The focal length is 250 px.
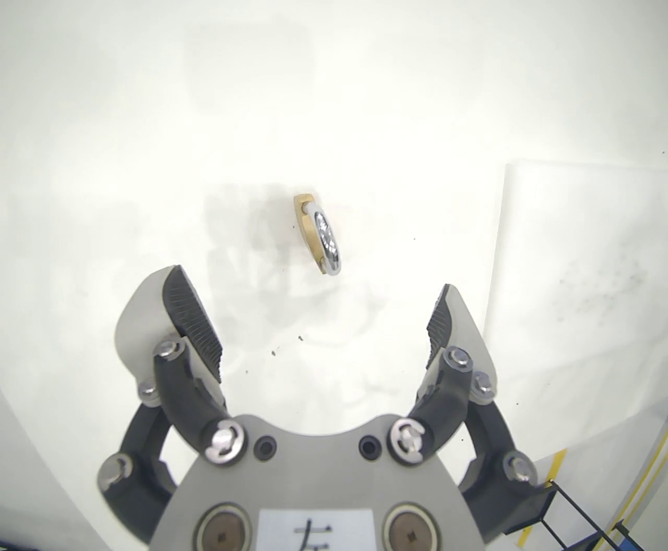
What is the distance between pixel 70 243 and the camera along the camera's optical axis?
14.3 cm

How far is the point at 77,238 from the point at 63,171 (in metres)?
0.039

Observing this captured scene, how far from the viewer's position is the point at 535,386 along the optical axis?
0.858 ft

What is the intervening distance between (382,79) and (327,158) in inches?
2.25

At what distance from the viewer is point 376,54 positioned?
142 mm

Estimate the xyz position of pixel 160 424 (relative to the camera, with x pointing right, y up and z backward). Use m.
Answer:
(-0.054, -0.049, -0.079)

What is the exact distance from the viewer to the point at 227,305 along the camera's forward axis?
0.565 ft

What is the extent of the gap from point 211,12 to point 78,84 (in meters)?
0.082

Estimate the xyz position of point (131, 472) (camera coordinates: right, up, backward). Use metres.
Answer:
(-0.052, -0.052, -0.061)

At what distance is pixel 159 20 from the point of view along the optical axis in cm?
11.9

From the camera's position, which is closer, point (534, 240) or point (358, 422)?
point (534, 240)

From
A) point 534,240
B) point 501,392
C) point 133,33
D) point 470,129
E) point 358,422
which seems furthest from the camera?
point 501,392

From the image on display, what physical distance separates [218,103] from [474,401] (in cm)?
18.5

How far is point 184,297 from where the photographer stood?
0.345 feet

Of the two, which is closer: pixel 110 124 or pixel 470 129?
pixel 110 124

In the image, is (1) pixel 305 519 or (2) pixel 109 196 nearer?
(1) pixel 305 519

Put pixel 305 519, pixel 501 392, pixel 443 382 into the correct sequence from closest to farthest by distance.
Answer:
1. pixel 305 519
2. pixel 443 382
3. pixel 501 392

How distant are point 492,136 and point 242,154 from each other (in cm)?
17.0

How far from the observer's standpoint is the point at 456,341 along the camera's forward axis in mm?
93

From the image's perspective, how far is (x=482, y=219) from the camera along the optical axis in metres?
0.186

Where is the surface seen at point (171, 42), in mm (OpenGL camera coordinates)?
(-82, 125, -123)

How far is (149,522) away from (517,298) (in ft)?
0.879

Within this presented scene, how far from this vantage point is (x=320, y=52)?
0.137 meters
